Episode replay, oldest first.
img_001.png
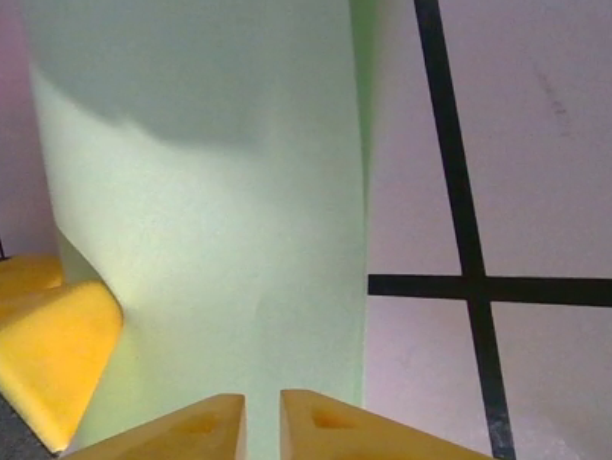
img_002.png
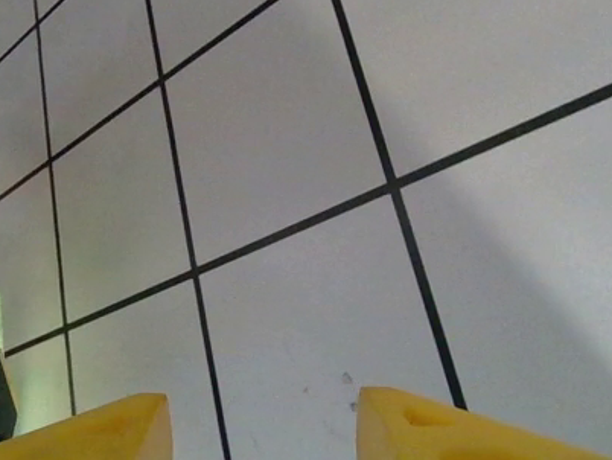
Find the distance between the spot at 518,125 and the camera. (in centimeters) About 19.2 cm from the camera.
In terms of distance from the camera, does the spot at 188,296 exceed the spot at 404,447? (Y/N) Y.
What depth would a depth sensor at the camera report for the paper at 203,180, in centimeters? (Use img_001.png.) Estimated at 13.0 cm.
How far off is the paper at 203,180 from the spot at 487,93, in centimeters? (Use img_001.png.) Looks like 6.5 cm.
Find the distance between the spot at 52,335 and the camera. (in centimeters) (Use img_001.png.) The camera is 13.7 cm from the spot at 52,335.
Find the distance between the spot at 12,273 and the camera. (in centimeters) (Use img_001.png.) About 17.1 cm from the camera.
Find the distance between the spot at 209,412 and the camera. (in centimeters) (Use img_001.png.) Its depth is about 8.2 cm.
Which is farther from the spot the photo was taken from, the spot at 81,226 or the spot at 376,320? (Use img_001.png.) The spot at 81,226 sits farther back.
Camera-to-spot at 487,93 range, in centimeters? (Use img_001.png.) Somewhere near 8.8 cm.
